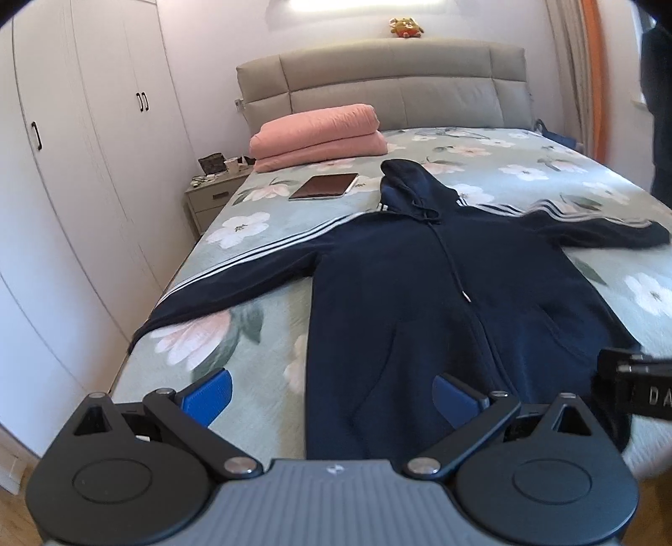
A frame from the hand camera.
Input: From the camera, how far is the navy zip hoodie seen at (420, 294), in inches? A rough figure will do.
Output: 19in.
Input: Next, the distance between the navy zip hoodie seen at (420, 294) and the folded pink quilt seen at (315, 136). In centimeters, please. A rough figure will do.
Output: 106cm.
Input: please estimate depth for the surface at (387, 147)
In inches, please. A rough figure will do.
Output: 51in.
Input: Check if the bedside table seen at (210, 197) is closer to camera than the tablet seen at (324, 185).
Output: No.
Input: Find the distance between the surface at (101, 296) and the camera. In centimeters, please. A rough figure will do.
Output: 110cm.
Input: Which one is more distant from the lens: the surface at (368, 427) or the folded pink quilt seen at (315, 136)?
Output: The folded pink quilt seen at (315, 136).
